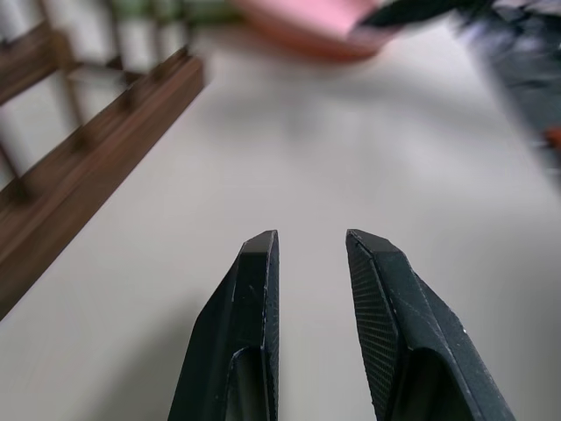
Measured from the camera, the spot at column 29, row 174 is 13.9 centimeters away.
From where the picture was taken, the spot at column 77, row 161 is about 15.1 centimeters away.
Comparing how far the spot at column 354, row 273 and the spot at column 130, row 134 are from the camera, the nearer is the spot at column 354, row 273.
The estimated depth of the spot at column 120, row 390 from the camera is 10.4 centimeters.
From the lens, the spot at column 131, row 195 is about 16.5 centimeters away.
